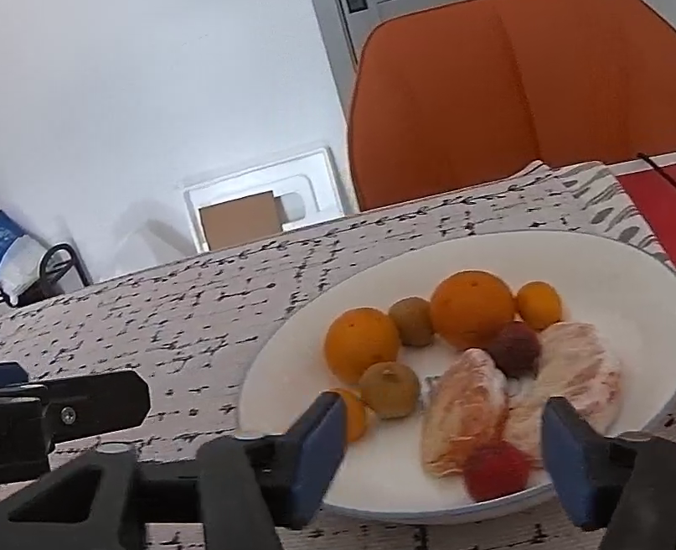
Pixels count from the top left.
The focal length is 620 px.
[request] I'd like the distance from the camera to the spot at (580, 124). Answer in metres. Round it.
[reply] Estimated at 0.75 m.
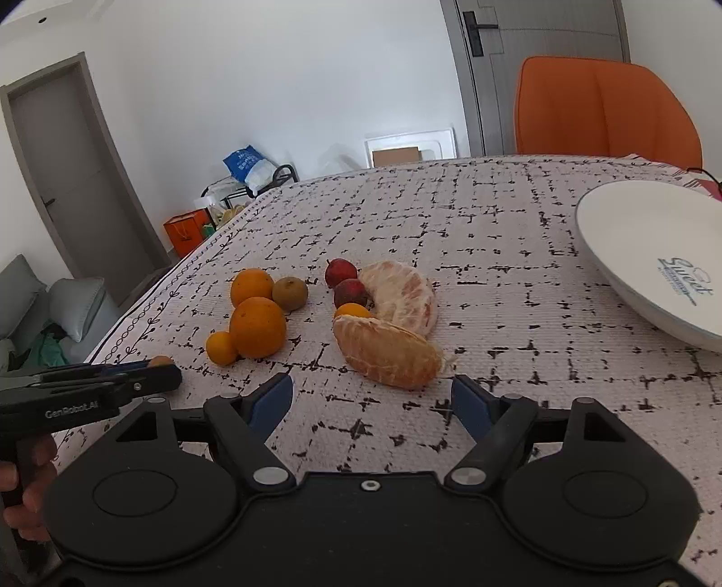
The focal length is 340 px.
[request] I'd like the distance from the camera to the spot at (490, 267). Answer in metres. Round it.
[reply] Estimated at 0.24 m.
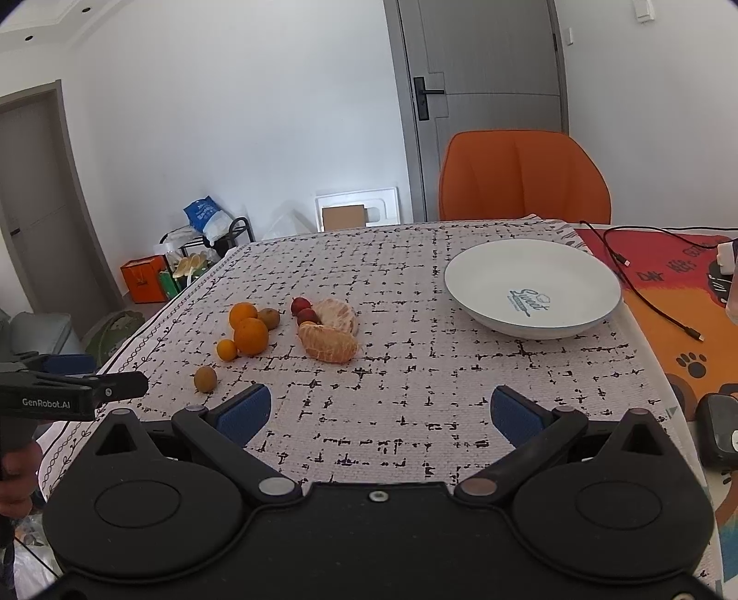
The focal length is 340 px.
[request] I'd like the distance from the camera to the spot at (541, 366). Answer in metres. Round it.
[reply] Estimated at 0.29 m.
